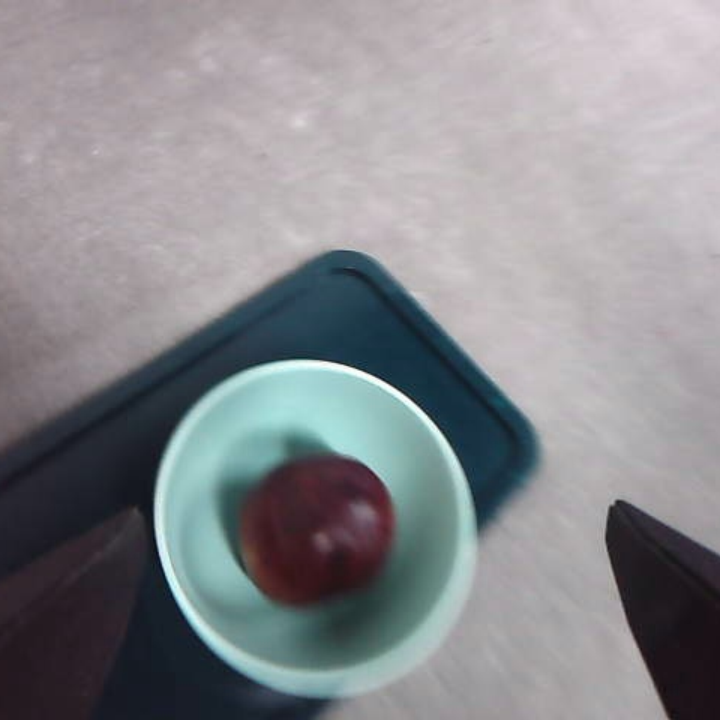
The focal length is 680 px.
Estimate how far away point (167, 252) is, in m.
0.358
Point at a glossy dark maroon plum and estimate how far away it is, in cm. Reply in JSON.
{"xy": [318, 518], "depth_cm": 26.3}
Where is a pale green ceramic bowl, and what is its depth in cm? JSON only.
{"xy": [272, 413], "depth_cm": 30.0}
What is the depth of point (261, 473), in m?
0.317
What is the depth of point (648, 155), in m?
0.521
